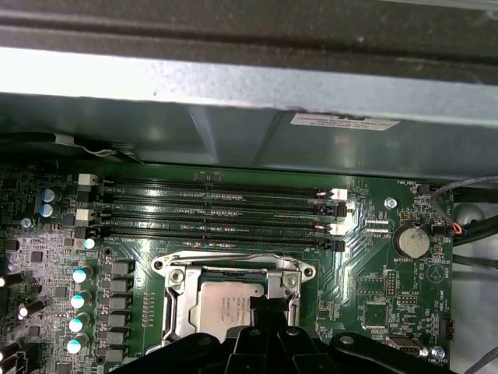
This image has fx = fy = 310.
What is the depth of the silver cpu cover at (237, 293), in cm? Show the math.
Physical span ≈ 8.2 cm
Edge pixels: (165, 298), (300, 289)
Apparent span = √((300 - 165)² + (298 - 289)²) = 135 px
Distance from the camera = focal length · physical span / apparent span = 310 · 8.2 / 135 = 18.8 cm
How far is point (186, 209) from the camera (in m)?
0.192
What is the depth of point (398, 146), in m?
0.118
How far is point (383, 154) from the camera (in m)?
0.137
